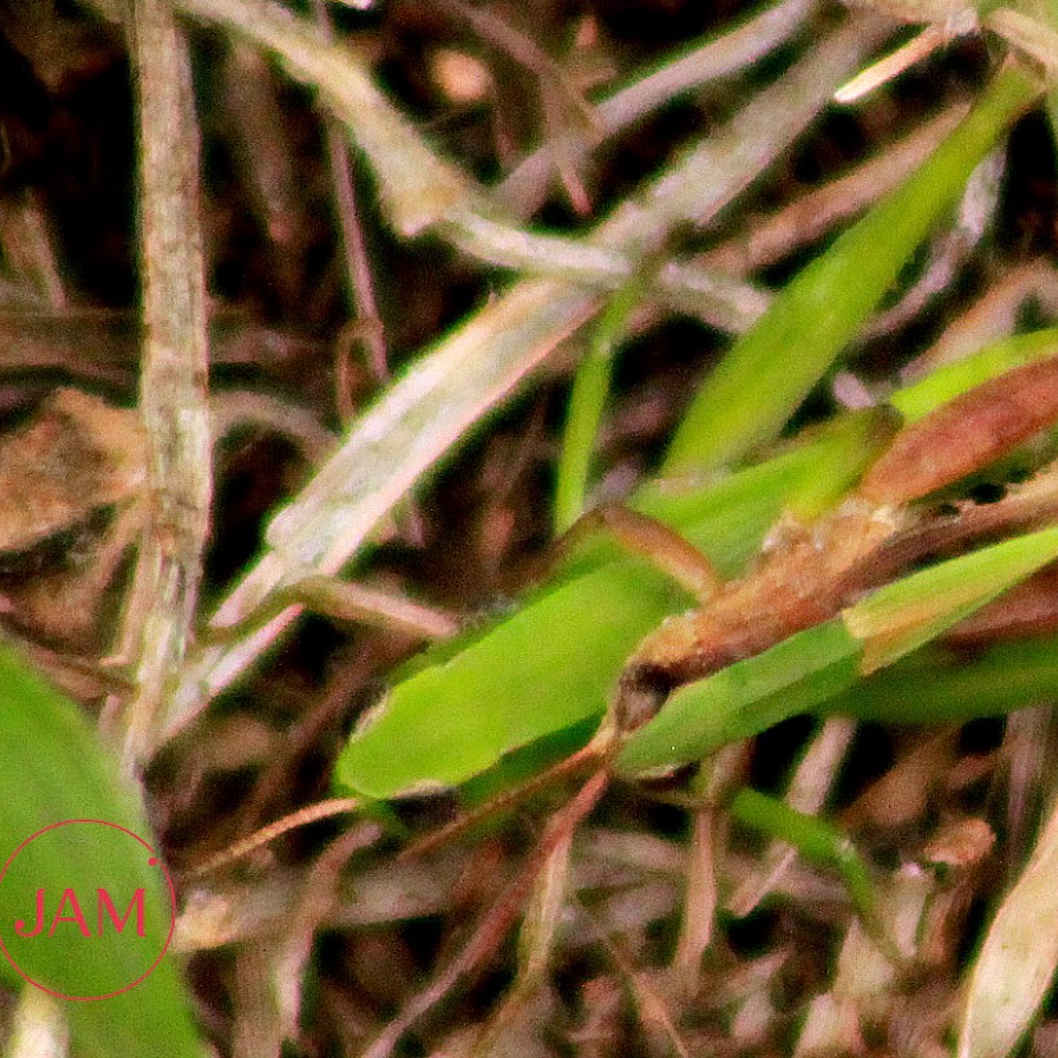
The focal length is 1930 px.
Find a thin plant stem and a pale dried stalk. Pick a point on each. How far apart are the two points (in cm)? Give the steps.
Thin plant stem: at (589, 407), depth ≈ 5.3 cm
Pale dried stalk: at (499, 360), depth ≈ 5.3 cm
Gap across the image ≈ 0.3 cm
Depth gap = 5.3 − 5.3 = 0.0 cm
Distance = √(gap across the image² + depth gap²) = √(0.3² + 0.0²) = 0.3 cm
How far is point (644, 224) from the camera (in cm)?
5.4
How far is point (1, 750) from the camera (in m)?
0.04
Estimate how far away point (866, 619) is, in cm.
4.7
